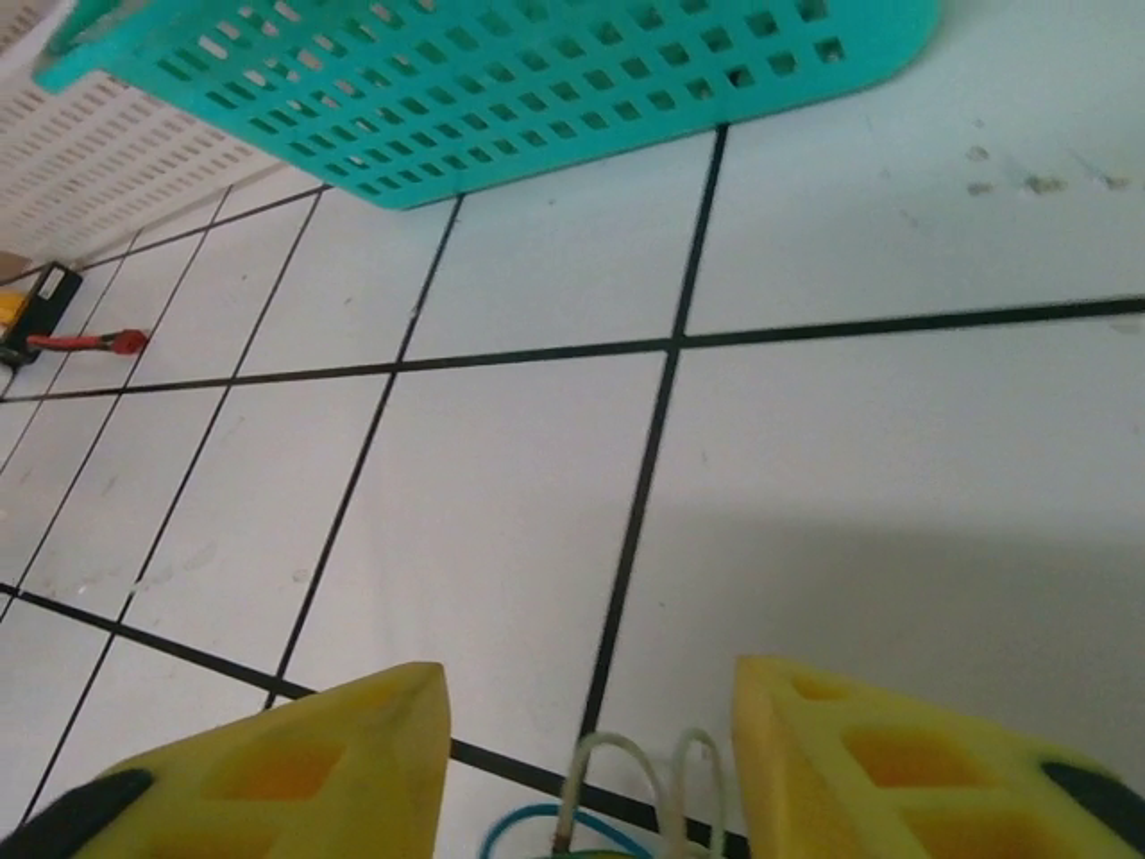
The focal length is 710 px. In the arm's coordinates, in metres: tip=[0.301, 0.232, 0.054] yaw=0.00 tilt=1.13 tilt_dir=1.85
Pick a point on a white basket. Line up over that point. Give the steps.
White basket: at (101, 160)
Going straight down, the gripper lands at: (716, 748)
Error right in the picture ≈ -0.254 m
Error up in the picture ≈ 0.283 m
Picture right, in the arm's axes = (cos(yaw), sin(yaw)) = (cos(0.00), sin(0.00)) = (1.000, 0.000)
Picture up, in the arm's axes = (-sin(yaw), cos(yaw)) = (0.000, 1.000)
Move = error right × picture right + error up × picture up = -0.254 × (1.000, 0.000) + 0.283 × (0.000, 1.000) = (-0.254, 0.283) m
Target = tip + move = (0.301, 0.232) + (-0.254, 0.283) = (0.047, 0.515) m
Distance to move = √((-0.254)² + 0.283²) = 0.380 m
Lined up to begin with (within 0.02 m)? 0.380 ≥ 0.02, so no
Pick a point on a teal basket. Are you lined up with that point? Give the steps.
Teal basket: at (412, 102)
Going straight down, the gripper lands at: (716, 748)
Error right in the picture ≈ -0.045 m
Error up in the picture ≈ 0.162 m
Picture right, in the arm's axes = (cos(yaw), sin(yaw)) = (cos(0.00), sin(0.00)) = (1.000, 0.000)
Picture up, in the arm's axes = (-sin(yaw), cos(yaw)) = (0.000, 1.000)
Move = error right × picture right + error up × picture up = -0.045 × (1.000, 0.000) + 0.162 × (0.000, 1.000) = (-0.045, 0.162) m
Target = tip + move = (0.301, 0.232) + (-0.045, 0.162) = (0.256, 0.394) m
Distance to move = √((-0.045)² + 0.162²) = 0.168 m
Lined up (within 0.02 m)? 0.168 ≥ 0.02, so no
